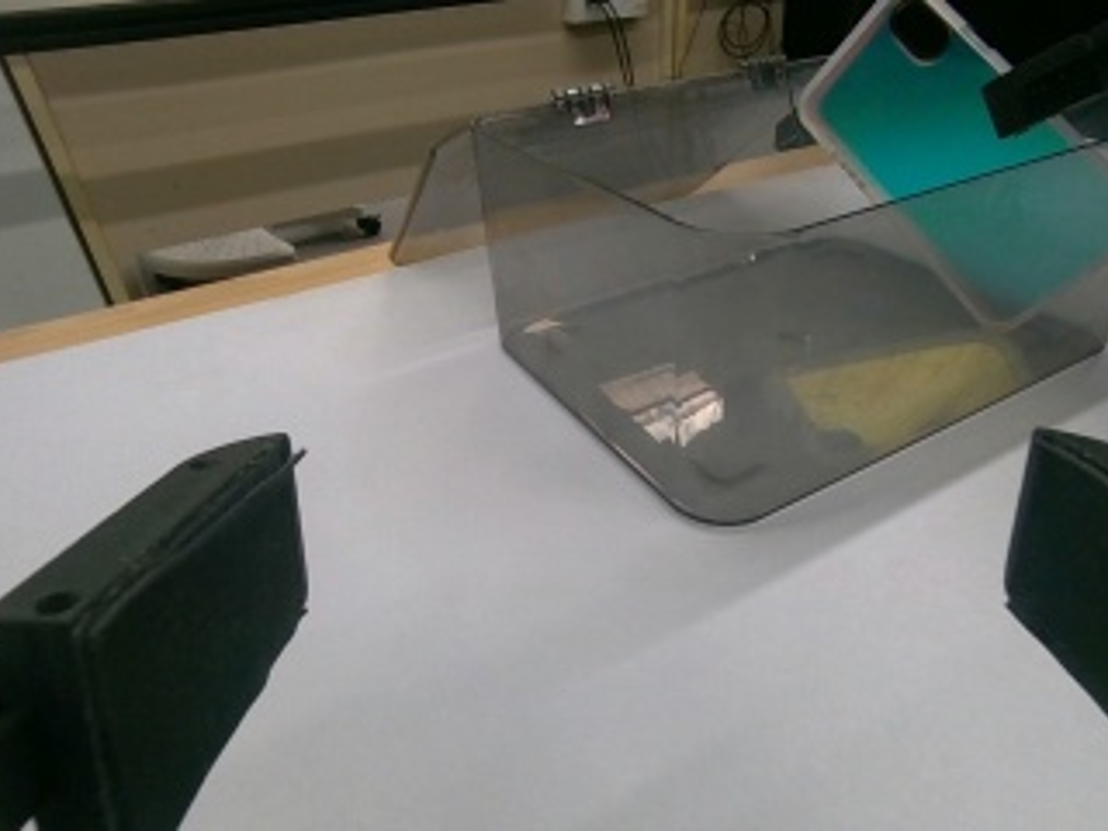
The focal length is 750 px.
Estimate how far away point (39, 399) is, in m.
0.324
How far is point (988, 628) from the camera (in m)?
0.203
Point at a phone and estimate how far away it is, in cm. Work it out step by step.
Position in the image: (895, 105)
Edge pixels: (845, 43), (1078, 276)
Size in the image = √((1078 − 845)² + (276 − 43)²) = 330 px
Real size ≈ 13.5 cm
Depth = focal length × real size ÷ size in the image = 750 × 13.5 ÷ 330 = 30.7 cm
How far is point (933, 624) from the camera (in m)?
0.205
